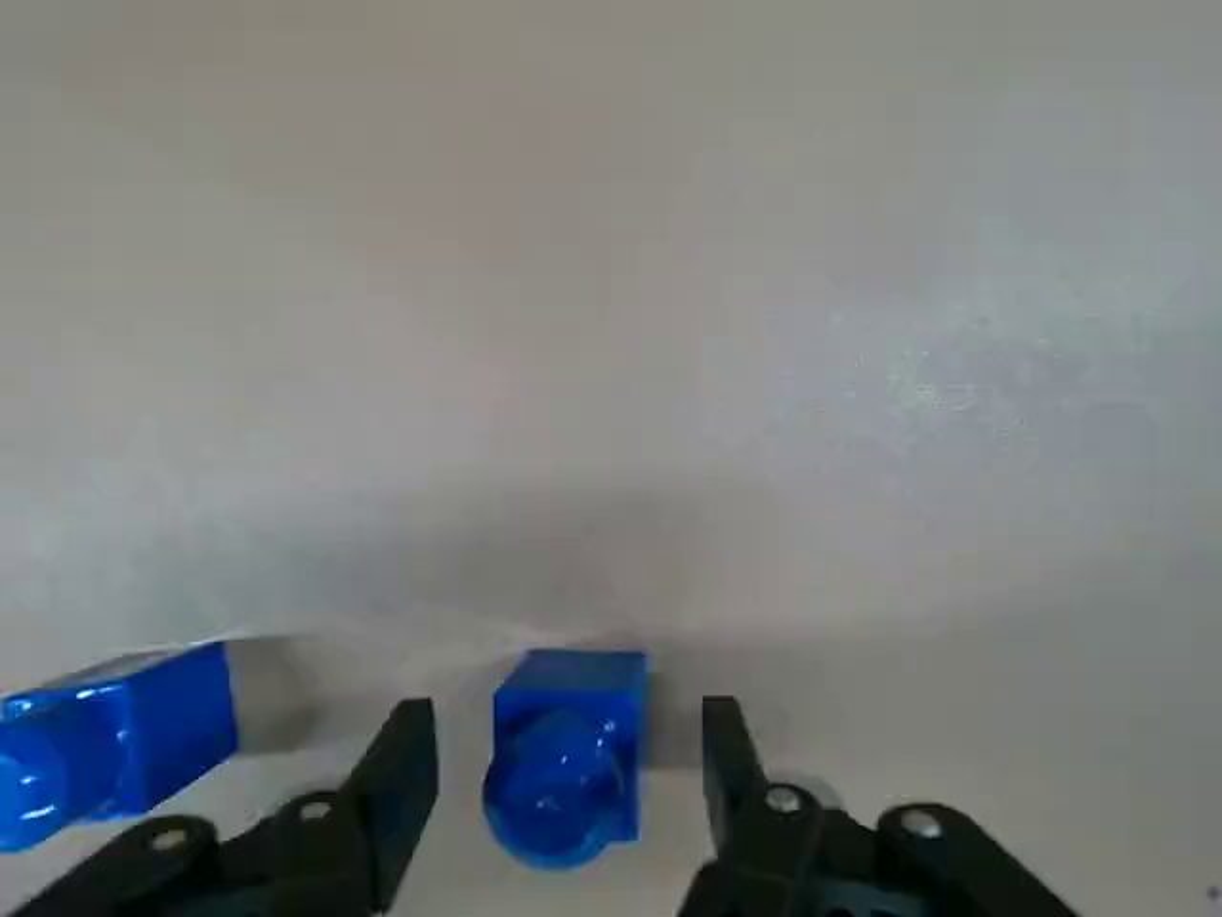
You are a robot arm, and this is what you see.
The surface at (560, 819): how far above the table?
50 millimetres
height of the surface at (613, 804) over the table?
45 millimetres
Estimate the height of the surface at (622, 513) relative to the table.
0 millimetres
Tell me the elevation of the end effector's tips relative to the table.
37 millimetres
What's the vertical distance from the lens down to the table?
192 millimetres
